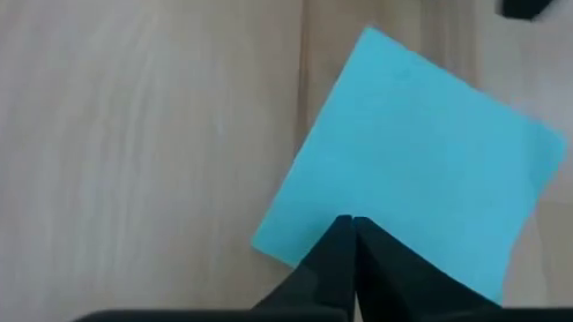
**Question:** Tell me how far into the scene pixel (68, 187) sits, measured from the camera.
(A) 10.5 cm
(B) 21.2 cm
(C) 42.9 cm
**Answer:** A

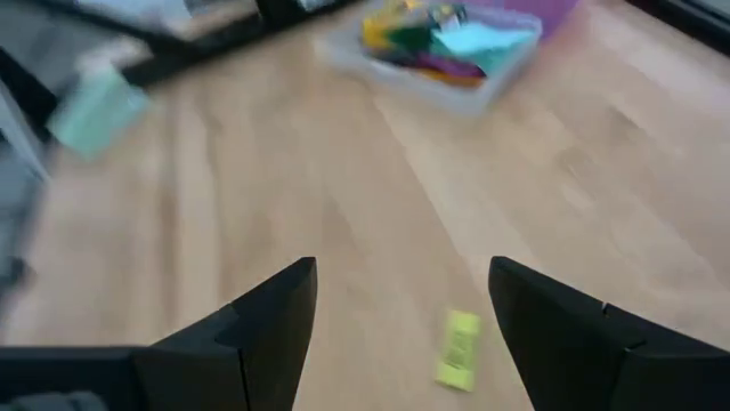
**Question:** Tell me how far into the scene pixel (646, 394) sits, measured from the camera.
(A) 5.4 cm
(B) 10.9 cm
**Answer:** A

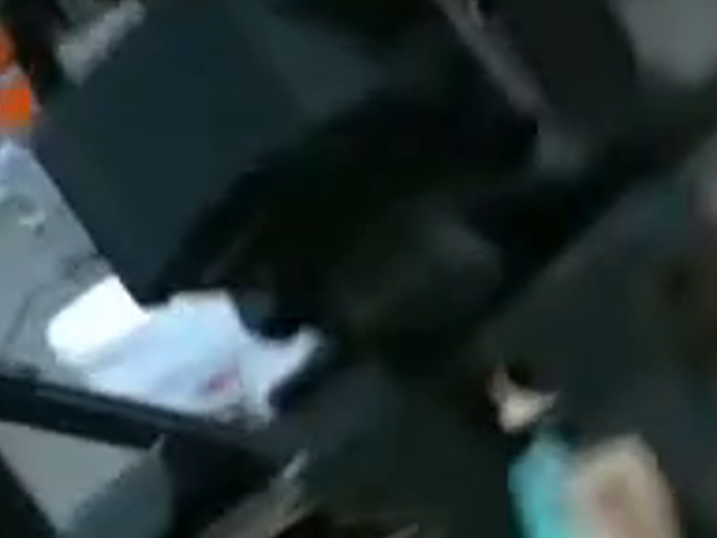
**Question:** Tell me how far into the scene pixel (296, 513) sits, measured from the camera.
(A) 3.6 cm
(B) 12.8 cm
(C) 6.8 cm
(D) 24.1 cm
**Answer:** D

